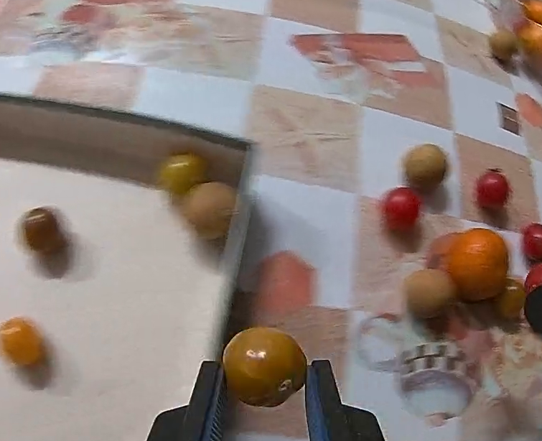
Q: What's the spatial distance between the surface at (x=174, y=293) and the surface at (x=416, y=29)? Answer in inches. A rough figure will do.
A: It's about 10 inches.
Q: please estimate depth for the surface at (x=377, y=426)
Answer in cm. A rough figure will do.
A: Approximately 9 centimetres.
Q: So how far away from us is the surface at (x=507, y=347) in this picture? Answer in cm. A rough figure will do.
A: It's roughly 22 centimetres from the lens.
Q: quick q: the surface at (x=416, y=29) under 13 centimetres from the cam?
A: Nope.
